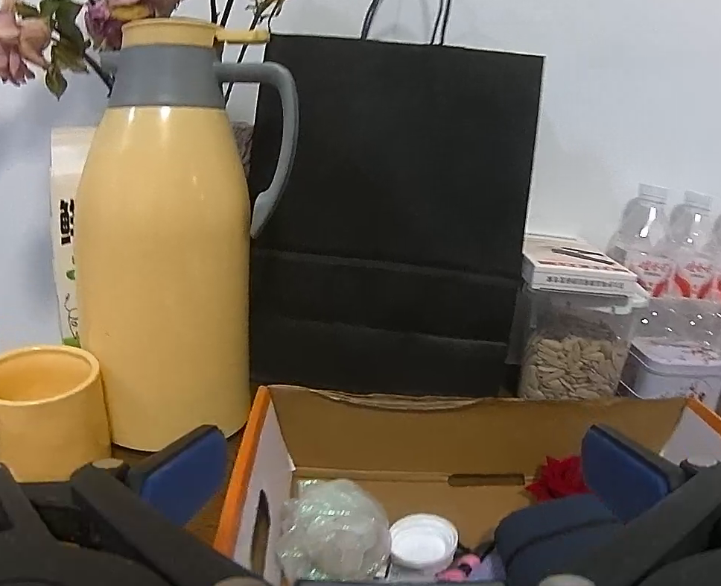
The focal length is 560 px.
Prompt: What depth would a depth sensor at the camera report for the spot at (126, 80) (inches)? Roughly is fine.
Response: Approximately 14 inches.

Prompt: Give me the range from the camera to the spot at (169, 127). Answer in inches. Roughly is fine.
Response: Approximately 14 inches.

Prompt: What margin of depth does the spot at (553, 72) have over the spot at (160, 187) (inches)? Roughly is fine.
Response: Approximately 8 inches.

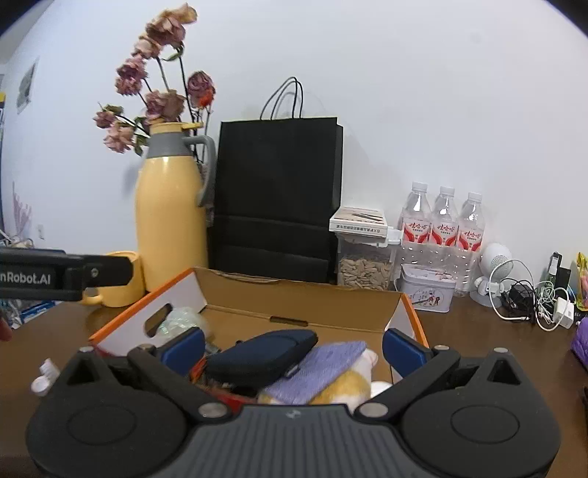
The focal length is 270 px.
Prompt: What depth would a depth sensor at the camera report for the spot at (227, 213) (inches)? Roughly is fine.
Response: Approximately 22 inches.

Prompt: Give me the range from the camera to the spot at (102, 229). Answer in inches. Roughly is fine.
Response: Approximately 33 inches.

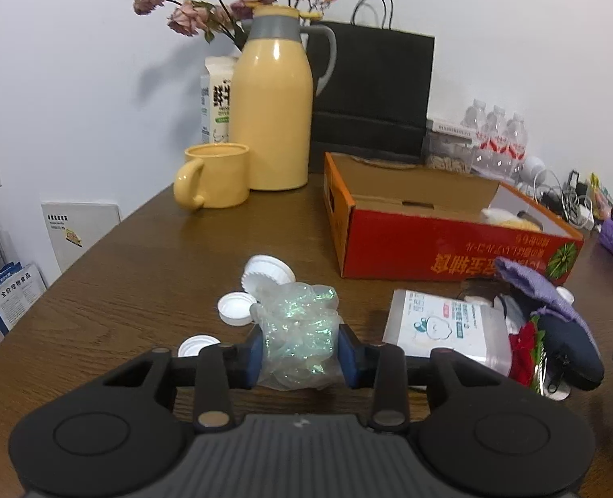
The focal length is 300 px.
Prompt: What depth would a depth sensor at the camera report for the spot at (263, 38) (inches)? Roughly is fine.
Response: Approximately 15 inches.

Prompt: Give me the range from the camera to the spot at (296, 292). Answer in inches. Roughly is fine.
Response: Approximately 6 inches.

